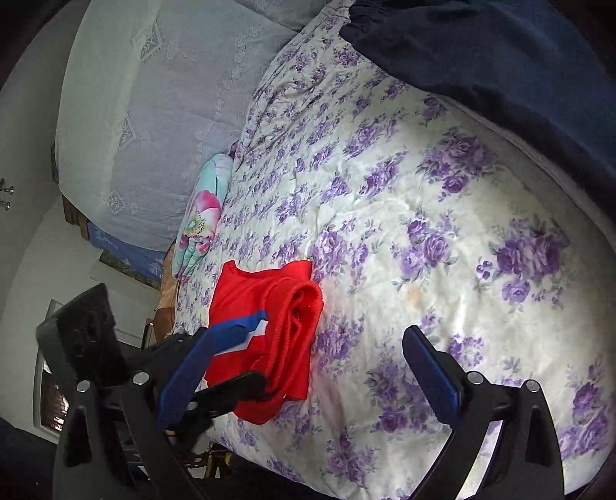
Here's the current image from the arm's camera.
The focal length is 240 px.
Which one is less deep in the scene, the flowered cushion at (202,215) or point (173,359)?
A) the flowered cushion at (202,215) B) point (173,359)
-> B) point (173,359)
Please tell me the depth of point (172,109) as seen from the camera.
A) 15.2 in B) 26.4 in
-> B) 26.4 in
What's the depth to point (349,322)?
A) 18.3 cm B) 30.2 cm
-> A) 18.3 cm
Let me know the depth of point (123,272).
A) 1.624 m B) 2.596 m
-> A) 1.624 m
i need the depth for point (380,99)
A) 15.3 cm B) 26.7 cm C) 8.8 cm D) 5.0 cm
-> B) 26.7 cm
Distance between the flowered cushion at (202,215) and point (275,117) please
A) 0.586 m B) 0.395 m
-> B) 0.395 m
